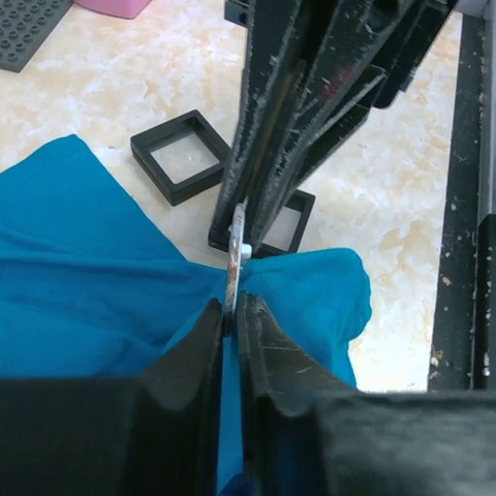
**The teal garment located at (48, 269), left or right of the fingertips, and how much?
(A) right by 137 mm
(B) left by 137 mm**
(B)

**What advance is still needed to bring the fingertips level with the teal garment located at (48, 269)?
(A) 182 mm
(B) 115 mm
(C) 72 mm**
(B)

